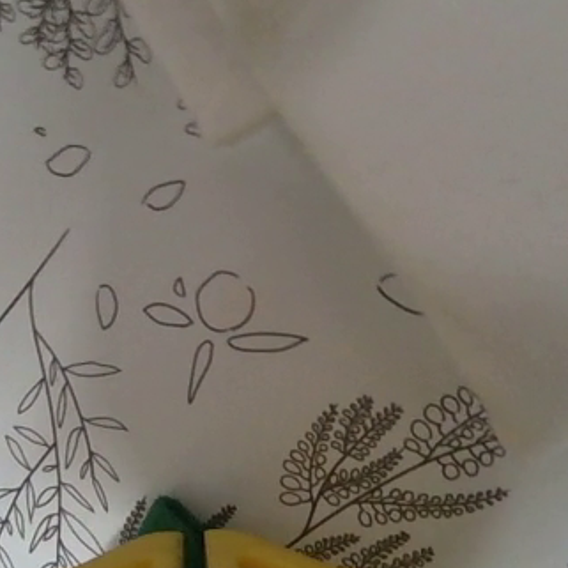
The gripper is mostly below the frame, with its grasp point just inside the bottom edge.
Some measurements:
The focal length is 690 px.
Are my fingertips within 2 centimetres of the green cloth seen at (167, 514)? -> yes
